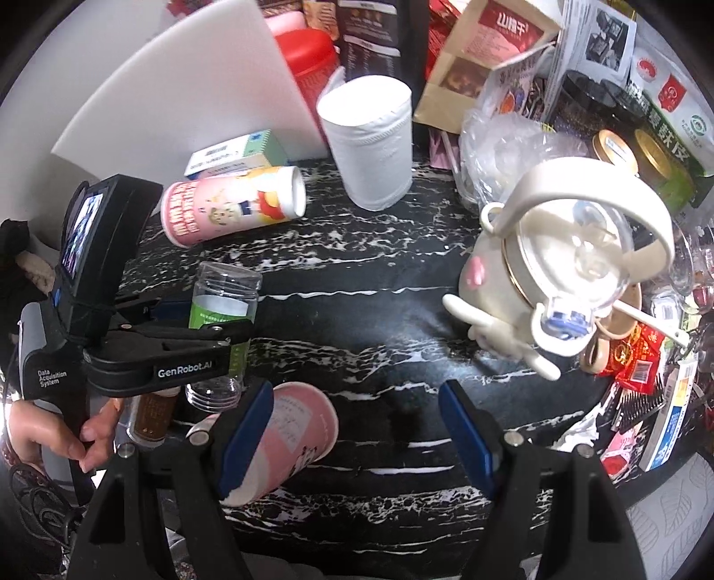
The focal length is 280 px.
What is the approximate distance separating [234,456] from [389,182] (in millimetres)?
253

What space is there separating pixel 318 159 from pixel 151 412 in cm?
38.1

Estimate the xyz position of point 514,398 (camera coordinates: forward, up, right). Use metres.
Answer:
(0.230, -0.090, 0.159)

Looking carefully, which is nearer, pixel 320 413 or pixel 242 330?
pixel 242 330

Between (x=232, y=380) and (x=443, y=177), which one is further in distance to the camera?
(x=443, y=177)

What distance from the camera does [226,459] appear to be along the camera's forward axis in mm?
69

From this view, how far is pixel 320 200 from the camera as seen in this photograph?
305mm

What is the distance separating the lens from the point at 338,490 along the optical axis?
244 millimetres

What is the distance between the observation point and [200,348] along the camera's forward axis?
12.9 centimetres

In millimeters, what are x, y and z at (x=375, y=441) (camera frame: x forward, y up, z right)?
(248, -132, 20)

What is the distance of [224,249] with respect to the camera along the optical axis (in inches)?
12.54

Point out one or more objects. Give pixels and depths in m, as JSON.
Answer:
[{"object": "jar", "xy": [223, 295], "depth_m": 0.194}, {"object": "pink paper cup", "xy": [295, 428], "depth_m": 0.184}, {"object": "cream kettle", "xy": [558, 268], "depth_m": 0.105}, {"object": "black marble table", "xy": [357, 312], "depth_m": 0.274}]

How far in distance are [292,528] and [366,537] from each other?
8.9cm

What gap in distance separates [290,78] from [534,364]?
31.1 centimetres

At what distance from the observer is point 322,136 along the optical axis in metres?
0.280

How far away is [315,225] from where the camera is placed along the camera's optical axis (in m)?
0.300

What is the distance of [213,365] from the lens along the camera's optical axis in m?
0.138

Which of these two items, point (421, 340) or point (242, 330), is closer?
point (242, 330)
